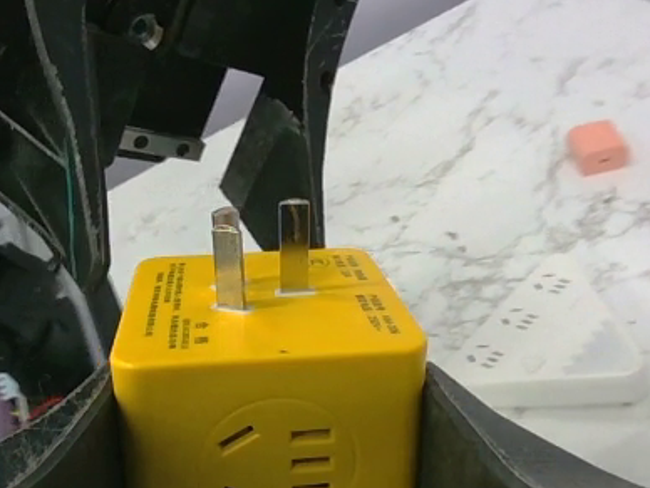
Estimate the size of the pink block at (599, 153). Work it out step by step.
Physical size ≈ 4.6 cm
Edges: (593, 123), (604, 171)
Size in the image = √((604 - 593)² + (171 - 123)²) = 49 px
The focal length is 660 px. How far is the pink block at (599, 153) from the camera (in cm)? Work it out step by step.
Distance from the camera = focal length · physical size / size in the image = 660 · 4.6 / 49 = 62.0 cm
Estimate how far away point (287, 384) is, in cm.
11.9
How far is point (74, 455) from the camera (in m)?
0.096
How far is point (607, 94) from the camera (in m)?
0.679
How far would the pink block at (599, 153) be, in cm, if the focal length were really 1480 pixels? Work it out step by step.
Distance from the camera = focal length · physical size / size in the image = 1480 · 4.6 / 49 = 138.9 cm
